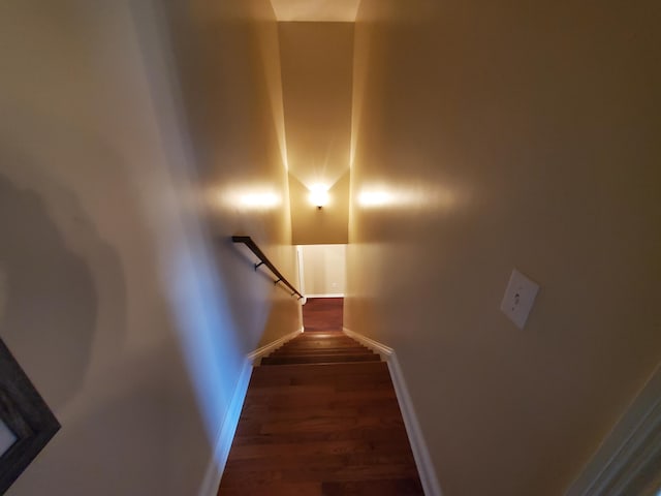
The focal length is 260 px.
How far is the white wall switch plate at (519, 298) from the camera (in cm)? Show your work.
Edges: (527, 276), (510, 320)
Actual size ≈ 10.4 cm
Size in pixels = √((527 - 510)² + (320 - 276)²) = 47 px
Depth = focal length · actual size / size in pixels = 260 · 10.4 / 47 = 57.5 cm
